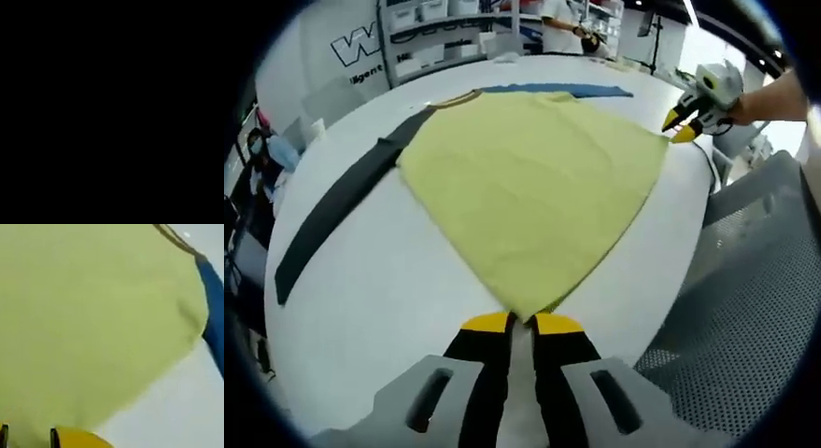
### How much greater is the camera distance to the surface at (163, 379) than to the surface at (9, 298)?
0.029 meters.

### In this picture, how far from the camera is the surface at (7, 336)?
0.161 meters.

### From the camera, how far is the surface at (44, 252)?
0.233 meters.

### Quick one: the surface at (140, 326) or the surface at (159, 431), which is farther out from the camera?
The surface at (140, 326).

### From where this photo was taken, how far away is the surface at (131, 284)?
0.262 meters.

